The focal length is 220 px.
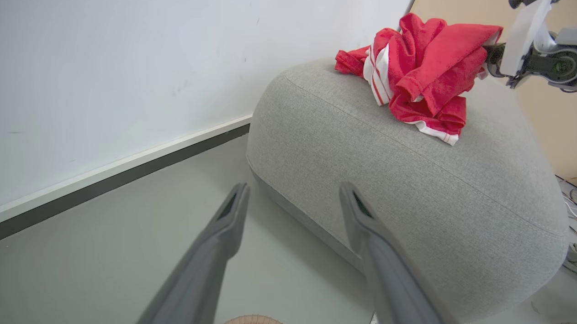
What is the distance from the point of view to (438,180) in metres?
0.306

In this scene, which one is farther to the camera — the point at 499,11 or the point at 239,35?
the point at 499,11

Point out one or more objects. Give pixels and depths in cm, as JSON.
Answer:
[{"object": "clothing", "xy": [425, 65], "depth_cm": 29.7}, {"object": "seat", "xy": [407, 189], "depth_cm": 32.1}]

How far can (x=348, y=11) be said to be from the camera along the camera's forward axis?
868 mm

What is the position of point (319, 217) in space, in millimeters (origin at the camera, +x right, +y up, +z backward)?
(61, -112, -440)

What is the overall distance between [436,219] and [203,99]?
0.578m

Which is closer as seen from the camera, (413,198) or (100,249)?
(413,198)

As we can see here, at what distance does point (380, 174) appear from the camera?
0.337 metres

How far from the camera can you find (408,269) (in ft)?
0.202

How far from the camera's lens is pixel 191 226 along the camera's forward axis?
0.499 meters

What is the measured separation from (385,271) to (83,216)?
0.608 meters

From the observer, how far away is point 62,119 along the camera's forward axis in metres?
0.374

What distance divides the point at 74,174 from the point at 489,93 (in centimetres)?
95.7

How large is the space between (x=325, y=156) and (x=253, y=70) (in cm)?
43.1

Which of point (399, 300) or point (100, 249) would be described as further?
point (100, 249)

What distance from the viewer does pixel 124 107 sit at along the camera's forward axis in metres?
0.449

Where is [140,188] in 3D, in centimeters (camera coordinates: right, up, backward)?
(-36.4, -6.5, -53.8)

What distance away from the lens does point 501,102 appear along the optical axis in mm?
501
